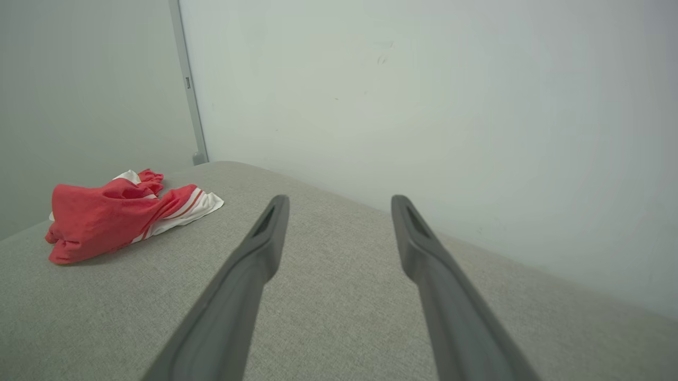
### I want to know how far pixel (94, 147) is from the camera.
0.732 metres

### Pixel (140, 177) is how far from the camera?
0.486 metres

### In this picture, how far from the camera is pixel (601, 58)?
0.353 metres

### does pixel (523, 160) exceed 0.2 metres in distance from the camera
(yes/no)
yes

### Does the camera see pixel (203, 161) from a shorter distance than pixel (600, 161)? (yes/no)
no

